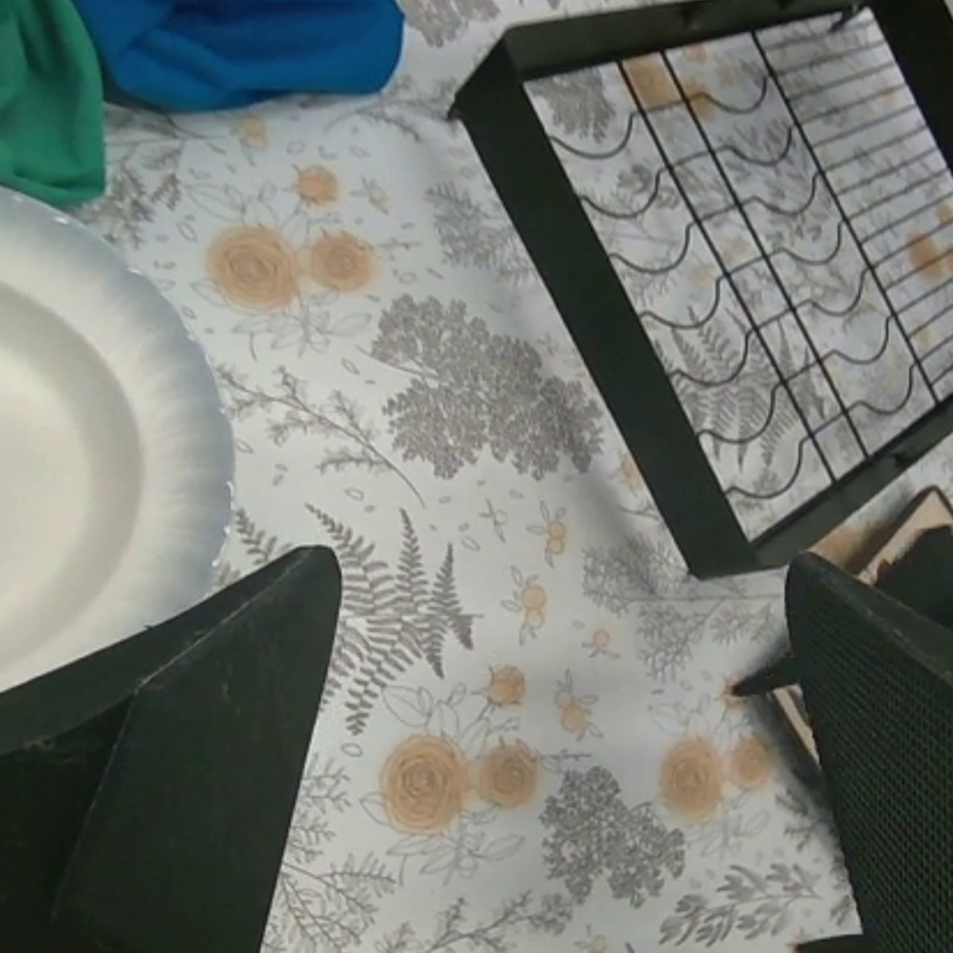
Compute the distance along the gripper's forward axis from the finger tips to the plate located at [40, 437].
142 millimeters along the approach axis.
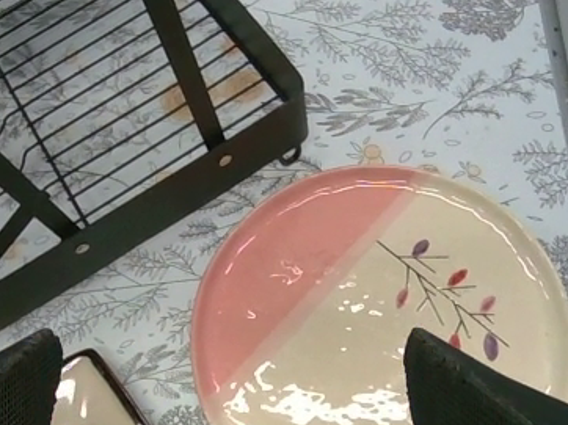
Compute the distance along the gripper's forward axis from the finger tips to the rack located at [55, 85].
312 millimeters along the approach axis.
